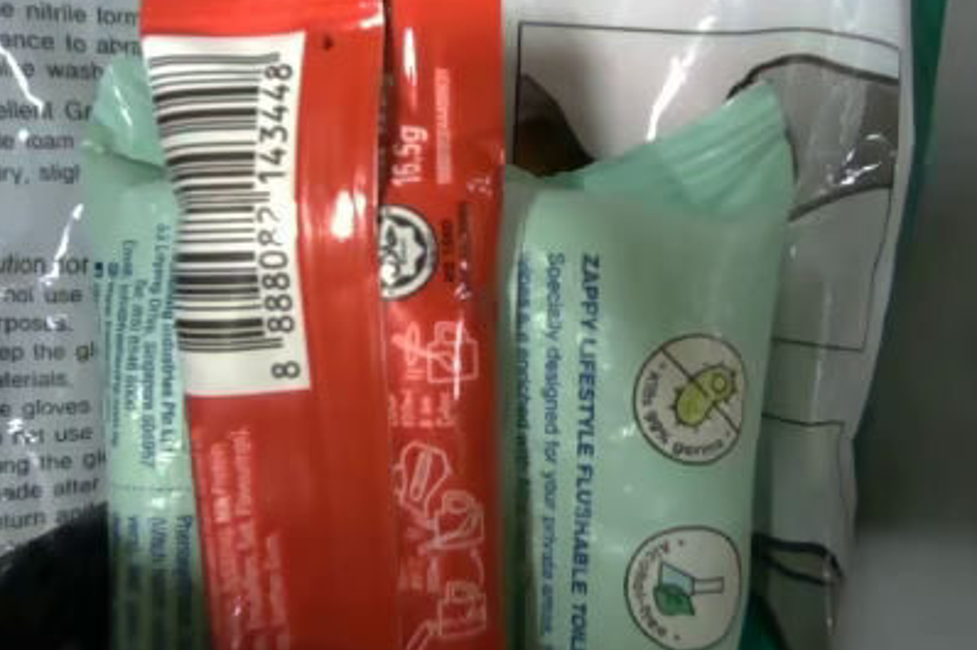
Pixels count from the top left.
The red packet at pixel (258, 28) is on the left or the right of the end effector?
left
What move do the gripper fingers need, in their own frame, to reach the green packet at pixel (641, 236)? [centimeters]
0.6 to the right; 4.0 up; 0.1 back
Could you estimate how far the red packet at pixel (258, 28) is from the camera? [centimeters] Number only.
7.2
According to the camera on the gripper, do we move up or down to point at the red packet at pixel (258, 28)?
up
